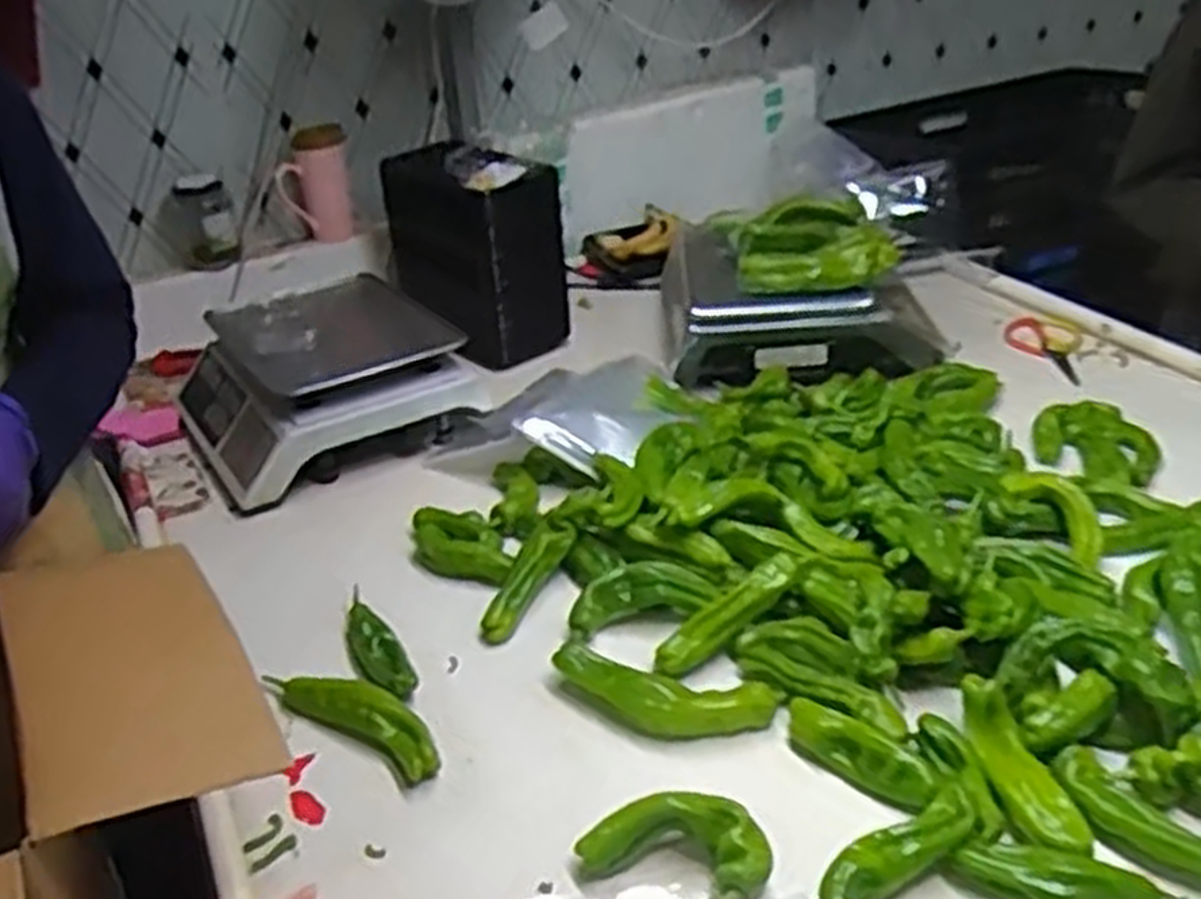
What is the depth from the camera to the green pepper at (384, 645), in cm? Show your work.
Edge pixels: (348, 606), (410, 701)
True size parallel to the image plane ≈ 10.2 cm
Apparent size = √((410 − 348)² + (701 − 606)²) = 113 px
Focal length ≈ 1090 px
Distance = focal length × true size / apparent size = 1090 × 10.2 / 113 = 98.4 cm
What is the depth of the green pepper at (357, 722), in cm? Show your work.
Edge pixels: (267, 676), (424, 782)
True size parallel to the image plane ≈ 15.8 cm
Apparent size = √((424 − 267)² + (782 − 676)²) = 189 px
Distance = focal length × true size / apparent size = 1090 × 15.8 / 189 = 91.1 cm
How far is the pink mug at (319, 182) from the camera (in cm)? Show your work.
Edge pixels: (310, 125), (321, 242)
True size parallel to the image plane ≈ 17.1 cm
Apparent size = √((321 − 310)² + (242 − 125)²) = 118 px
Distance = focal length × true size / apparent size = 1090 × 17.1 / 118 = 158.0 cm
